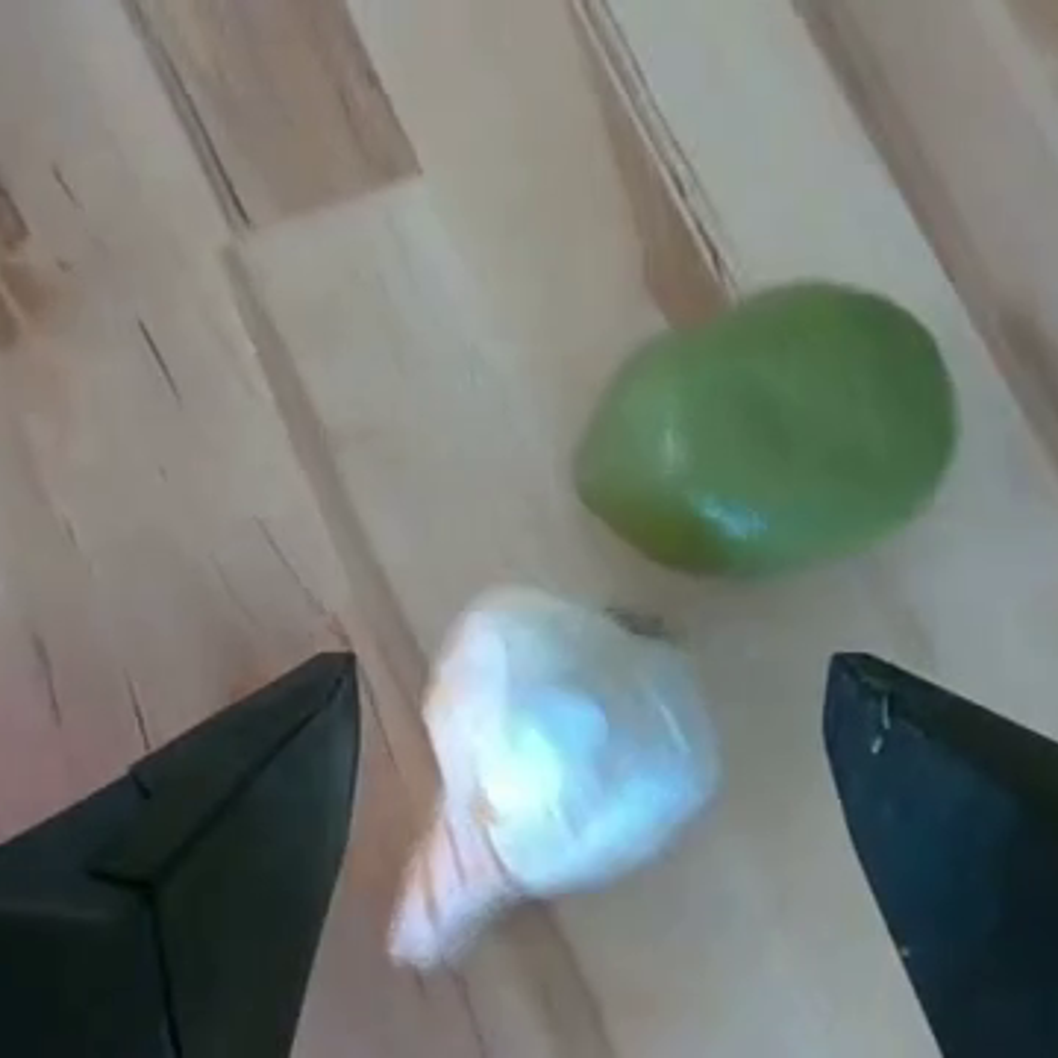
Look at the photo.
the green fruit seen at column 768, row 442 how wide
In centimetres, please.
3.9 centimetres
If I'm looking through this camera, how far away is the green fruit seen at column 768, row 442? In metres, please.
0.136 metres
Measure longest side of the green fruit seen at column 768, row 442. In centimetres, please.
5.7 centimetres
